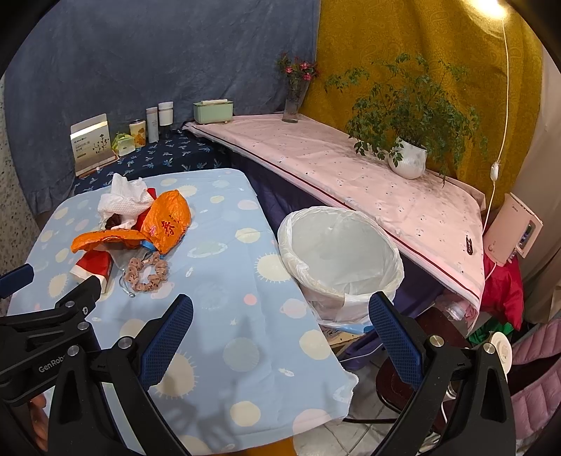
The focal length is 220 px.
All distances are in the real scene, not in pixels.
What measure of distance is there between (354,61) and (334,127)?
1.481ft

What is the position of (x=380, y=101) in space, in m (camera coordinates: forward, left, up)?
(0.771, -0.446, 0.607)

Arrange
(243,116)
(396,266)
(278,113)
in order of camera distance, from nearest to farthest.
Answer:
(396,266)
(243,116)
(278,113)

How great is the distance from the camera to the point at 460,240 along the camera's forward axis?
1.518 ft

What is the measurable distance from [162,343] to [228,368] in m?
0.200

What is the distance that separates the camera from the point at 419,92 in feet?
1.437

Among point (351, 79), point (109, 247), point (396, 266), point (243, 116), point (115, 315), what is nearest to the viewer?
point (115, 315)

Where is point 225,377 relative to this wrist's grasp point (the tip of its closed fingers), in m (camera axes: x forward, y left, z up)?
(0.090, 0.071, -0.138)

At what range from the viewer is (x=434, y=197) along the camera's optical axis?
2.109 feet

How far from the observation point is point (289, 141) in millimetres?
833

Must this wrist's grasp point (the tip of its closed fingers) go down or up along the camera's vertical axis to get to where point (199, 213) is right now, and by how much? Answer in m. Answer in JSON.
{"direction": "up", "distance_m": 0.086}

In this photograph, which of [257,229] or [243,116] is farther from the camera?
[243,116]

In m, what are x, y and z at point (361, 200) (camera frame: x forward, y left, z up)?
(0.513, -0.198, 0.087)

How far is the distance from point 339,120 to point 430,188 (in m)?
0.699

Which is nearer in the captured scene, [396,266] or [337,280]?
[396,266]

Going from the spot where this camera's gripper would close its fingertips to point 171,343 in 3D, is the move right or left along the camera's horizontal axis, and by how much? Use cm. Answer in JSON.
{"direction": "left", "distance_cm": 5.0}

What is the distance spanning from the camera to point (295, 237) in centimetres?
48.2

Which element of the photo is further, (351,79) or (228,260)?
(351,79)

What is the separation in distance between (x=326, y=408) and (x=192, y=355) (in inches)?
7.21

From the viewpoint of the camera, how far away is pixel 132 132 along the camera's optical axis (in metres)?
0.785

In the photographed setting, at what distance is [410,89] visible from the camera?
1.566 ft

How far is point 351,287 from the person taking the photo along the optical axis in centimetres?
55.3

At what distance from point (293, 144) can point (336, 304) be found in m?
0.674

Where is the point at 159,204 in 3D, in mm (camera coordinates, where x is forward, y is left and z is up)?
(348, 224, 56)

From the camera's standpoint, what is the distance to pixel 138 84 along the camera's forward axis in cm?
68.2

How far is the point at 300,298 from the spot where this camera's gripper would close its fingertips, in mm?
206

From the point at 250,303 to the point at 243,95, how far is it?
1.240 m
